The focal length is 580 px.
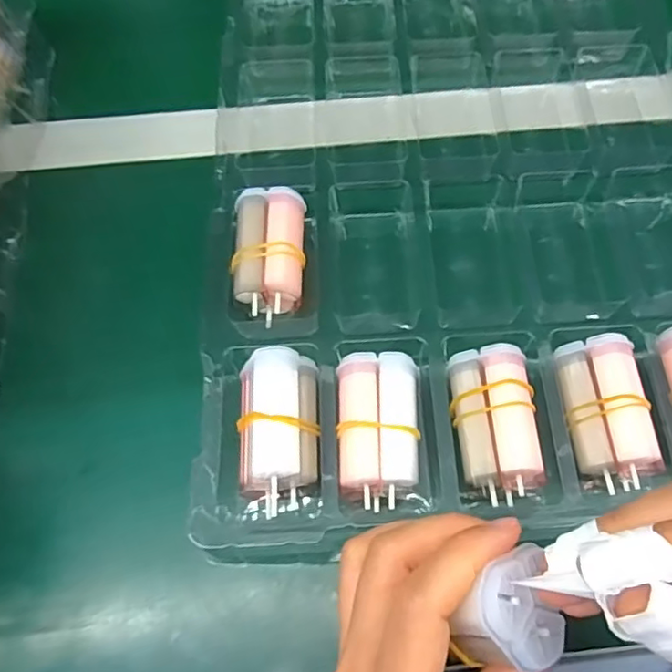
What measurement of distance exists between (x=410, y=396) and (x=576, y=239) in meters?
0.144

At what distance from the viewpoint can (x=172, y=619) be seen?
0.252 m

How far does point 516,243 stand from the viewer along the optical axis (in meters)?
0.326

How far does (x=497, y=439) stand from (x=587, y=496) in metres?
0.058

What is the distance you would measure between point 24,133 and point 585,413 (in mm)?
366

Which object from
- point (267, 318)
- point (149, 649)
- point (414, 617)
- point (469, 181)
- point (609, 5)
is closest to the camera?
point (414, 617)

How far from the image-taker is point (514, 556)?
0.583 feet

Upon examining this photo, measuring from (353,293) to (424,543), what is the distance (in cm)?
15.9

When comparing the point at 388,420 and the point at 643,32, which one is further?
the point at 643,32

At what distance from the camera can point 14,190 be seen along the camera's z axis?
35.9 centimetres

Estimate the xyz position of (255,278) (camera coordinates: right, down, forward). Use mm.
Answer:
(-39, -28, 293)

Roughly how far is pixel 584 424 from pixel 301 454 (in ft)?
0.418

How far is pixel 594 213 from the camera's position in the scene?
1.079ft

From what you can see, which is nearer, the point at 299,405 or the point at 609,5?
the point at 299,405

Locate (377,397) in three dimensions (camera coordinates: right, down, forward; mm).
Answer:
(19, 28, 260)

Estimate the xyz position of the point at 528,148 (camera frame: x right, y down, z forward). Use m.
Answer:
(0.119, -0.115, 0.356)

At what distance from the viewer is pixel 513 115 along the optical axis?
36.8 centimetres

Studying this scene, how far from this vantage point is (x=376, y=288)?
1.051ft

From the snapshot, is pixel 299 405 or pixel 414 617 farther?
pixel 299 405

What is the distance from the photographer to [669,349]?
0.265m

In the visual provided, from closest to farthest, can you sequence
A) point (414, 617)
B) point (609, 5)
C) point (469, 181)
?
point (414, 617)
point (469, 181)
point (609, 5)

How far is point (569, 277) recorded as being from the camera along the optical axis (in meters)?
0.313

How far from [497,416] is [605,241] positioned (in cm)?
14.0
